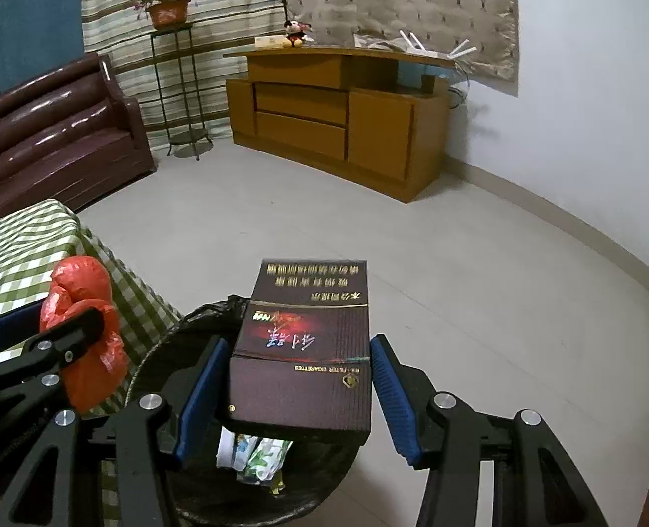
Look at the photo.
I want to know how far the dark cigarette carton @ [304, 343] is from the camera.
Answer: Roughly 113 millimetres
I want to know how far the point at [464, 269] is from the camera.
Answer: Roughly 1069 millimetres
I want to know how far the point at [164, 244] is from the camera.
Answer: Roughly 1170 millimetres
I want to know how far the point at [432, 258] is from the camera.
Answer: Roughly 1116 millimetres
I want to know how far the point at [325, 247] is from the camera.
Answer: Roughly 1160 millimetres
